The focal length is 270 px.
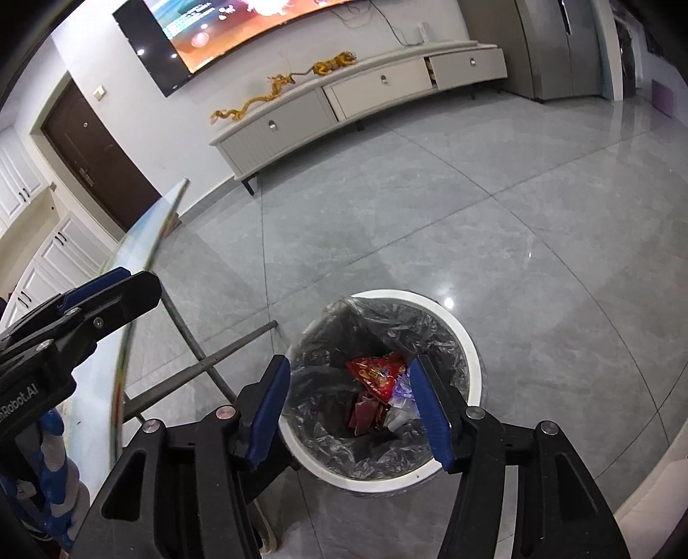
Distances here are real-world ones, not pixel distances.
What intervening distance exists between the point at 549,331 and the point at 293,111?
137.3cm

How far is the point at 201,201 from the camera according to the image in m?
1.531

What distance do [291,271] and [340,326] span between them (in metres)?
0.544

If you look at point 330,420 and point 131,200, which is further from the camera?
point 131,200

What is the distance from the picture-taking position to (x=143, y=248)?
29.0 centimetres

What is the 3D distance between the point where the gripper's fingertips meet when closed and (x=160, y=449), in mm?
96

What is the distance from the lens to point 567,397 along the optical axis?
0.358 m

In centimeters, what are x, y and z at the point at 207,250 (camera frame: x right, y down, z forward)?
(-71.9, -21.2, 119.5)

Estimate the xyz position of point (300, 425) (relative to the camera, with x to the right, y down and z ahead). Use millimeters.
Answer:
(-56, 151, 272)

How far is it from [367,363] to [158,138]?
1.762m

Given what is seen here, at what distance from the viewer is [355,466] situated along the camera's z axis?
0.761 feet

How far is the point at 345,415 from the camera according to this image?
358mm

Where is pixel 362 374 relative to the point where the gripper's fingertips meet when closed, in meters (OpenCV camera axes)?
(0.016, 0.081, 0.238)

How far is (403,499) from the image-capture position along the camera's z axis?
38.1 cm

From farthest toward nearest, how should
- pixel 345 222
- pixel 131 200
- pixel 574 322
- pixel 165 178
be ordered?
pixel 131 200
pixel 165 178
pixel 345 222
pixel 574 322

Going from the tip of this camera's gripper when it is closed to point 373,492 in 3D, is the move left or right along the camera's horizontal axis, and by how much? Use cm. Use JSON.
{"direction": "right", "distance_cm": 2.2}

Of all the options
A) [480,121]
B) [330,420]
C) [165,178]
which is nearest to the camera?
[330,420]

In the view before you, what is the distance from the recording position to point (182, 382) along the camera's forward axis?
12.38 inches

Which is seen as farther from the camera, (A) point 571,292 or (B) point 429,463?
(A) point 571,292

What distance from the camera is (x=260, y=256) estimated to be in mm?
970

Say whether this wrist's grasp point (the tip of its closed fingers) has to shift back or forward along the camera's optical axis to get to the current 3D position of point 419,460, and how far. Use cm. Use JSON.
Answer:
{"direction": "forward", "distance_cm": 9.0}

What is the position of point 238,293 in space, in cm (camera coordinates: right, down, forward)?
(-40.0, 0.4, 89.0)

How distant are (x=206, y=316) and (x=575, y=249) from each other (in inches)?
48.20

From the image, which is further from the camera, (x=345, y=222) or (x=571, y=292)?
(x=345, y=222)

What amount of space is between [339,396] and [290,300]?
1.530ft

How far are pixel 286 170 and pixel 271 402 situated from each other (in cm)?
150.3

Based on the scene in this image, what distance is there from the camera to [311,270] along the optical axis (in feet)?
2.656
